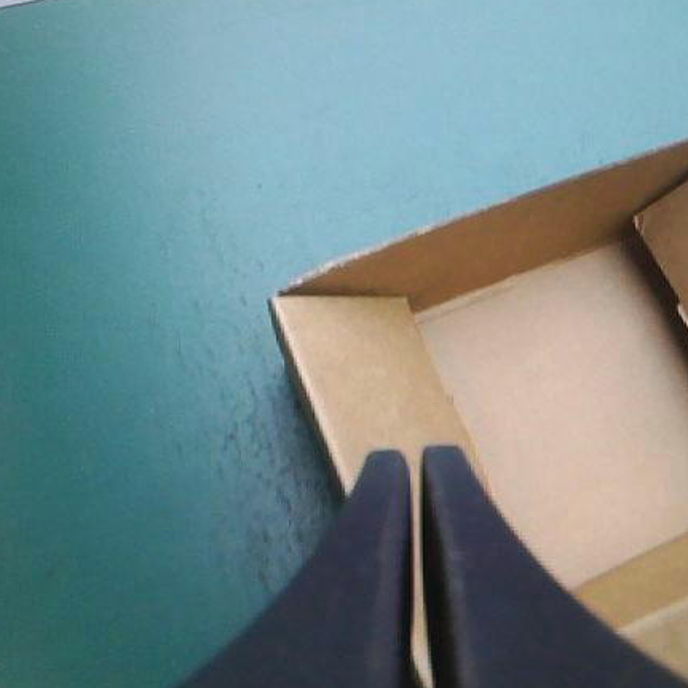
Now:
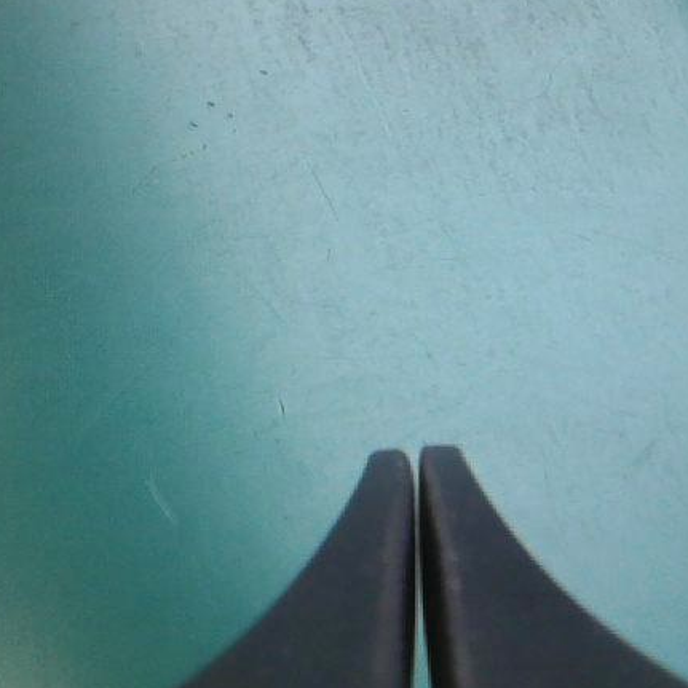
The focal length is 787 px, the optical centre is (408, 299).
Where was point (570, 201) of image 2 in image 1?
out of view
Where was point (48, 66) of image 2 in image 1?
[23, 630]
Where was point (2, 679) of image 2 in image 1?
out of view
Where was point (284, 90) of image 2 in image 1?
hidden
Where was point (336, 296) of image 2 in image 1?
out of view
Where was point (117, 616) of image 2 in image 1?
out of view
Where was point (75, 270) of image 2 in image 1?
out of view
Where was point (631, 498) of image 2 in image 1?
out of view
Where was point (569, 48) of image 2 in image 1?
hidden
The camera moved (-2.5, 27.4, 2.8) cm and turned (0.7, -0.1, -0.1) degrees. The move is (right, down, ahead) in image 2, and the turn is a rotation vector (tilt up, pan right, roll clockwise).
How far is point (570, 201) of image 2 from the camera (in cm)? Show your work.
Same point in image 1: out of view, so can't triangulate
Depth by eye ≈ 35.7 cm
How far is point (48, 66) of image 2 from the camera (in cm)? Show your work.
Same point in image 1: (23, 630)
Lens distortion: small
Corrected for the turn = (23, 630) rotated by (-0.7, 0.1, 0.1) degrees = (22, 640)
Disparity in y = 640 - 66 = 574 px
Pixels from centre = 640 - 299 = 341 px
Depth = (focal length × move down - pixels from centre × move ahead) / disparity = (787 × 27.4 - 341 × 2.8) / 574 = (21563.8 - 954.8) / 574 = 20609 / 574 = 35.9 cm
